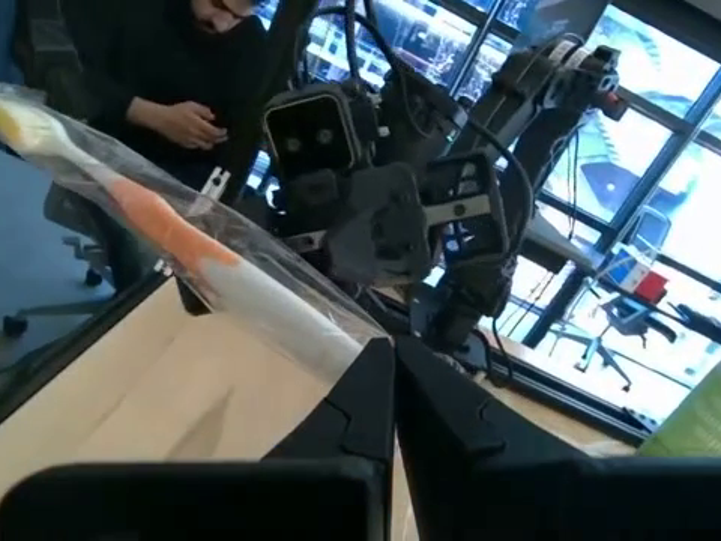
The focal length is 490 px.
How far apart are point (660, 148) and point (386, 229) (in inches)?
151.65

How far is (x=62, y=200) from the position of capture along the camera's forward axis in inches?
48.70

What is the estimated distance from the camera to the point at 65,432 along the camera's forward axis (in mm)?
323

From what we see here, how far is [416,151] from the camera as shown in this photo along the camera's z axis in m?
0.32

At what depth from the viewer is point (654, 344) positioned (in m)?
3.13

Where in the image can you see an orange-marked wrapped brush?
[179, 241]

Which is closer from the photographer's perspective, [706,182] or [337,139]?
[337,139]

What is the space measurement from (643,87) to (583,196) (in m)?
0.79

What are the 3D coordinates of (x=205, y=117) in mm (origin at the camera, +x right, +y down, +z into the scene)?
(-349, -342, 1082)

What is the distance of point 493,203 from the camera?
0.26 m

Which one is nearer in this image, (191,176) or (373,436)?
(373,436)

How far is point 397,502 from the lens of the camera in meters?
0.41

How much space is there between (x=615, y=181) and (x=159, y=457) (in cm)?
380.2

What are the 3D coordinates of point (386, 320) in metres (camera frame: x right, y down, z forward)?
(0.035, 0.068, 0.662)

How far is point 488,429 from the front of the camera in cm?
6.5

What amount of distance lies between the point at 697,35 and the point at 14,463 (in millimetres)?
4039

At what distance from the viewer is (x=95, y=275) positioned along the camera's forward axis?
1768 mm

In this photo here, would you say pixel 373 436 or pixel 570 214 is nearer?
pixel 373 436
